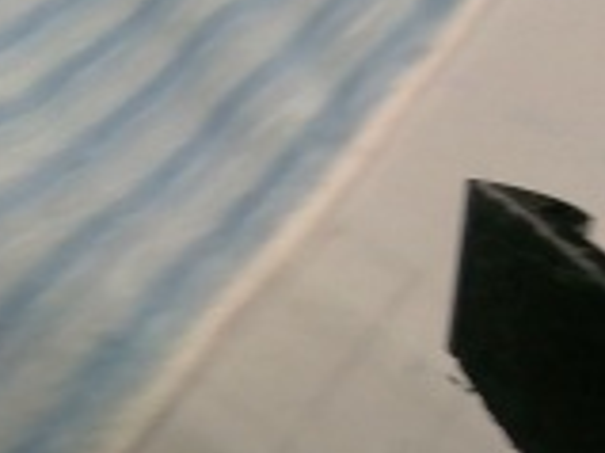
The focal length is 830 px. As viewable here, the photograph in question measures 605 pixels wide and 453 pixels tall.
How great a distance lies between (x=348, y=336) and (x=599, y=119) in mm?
94

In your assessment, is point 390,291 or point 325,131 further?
point 325,131

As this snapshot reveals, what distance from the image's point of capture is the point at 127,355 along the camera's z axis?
0.495 ft

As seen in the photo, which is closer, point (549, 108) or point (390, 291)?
point (390, 291)

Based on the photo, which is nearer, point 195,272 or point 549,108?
point 195,272

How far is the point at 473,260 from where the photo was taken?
0.344 feet

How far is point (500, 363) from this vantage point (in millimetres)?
99

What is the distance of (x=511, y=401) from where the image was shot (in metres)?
0.097

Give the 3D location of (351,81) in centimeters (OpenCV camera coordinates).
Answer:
(1.1, -3.5, 20.8)

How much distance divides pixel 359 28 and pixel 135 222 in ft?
0.291

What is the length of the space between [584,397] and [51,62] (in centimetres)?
14.7

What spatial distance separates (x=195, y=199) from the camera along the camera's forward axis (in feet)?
0.577

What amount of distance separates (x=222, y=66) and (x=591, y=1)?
11.0cm

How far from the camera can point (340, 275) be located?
0.569 feet

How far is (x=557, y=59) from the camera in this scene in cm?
23.0

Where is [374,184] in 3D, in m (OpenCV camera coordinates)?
(0.015, -0.009, 0.191)

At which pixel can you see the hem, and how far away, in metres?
[260, 272], 0.169 metres

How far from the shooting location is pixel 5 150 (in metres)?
0.172
